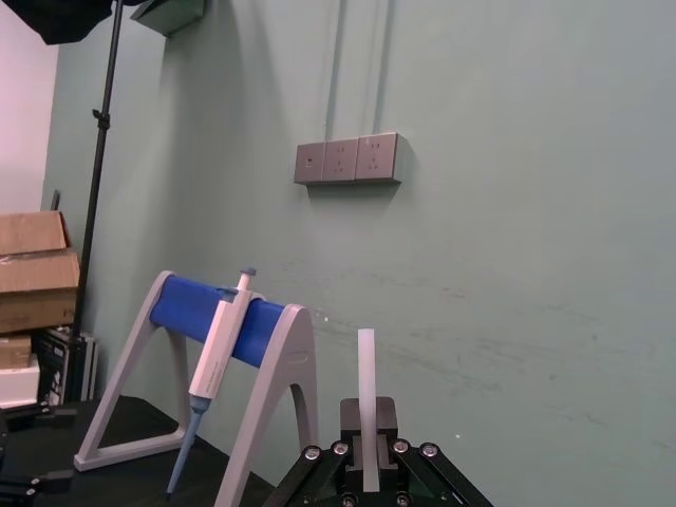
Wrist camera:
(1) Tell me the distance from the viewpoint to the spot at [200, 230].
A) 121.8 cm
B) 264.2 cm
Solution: A
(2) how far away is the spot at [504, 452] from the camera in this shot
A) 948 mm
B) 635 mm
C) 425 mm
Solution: B
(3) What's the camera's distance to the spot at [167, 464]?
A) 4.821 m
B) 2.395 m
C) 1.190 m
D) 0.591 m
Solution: D
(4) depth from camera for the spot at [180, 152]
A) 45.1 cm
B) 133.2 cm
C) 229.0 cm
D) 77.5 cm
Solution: B
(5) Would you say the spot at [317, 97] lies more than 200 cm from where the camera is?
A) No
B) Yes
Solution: A
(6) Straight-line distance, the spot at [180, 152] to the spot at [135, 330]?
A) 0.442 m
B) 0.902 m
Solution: B
